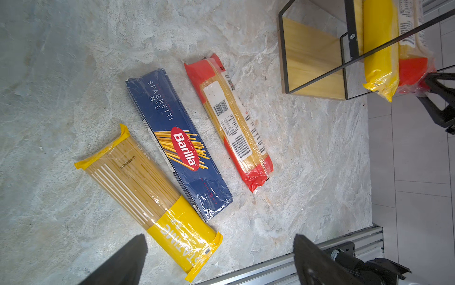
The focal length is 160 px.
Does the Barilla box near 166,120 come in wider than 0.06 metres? yes
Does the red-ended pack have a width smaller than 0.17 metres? yes
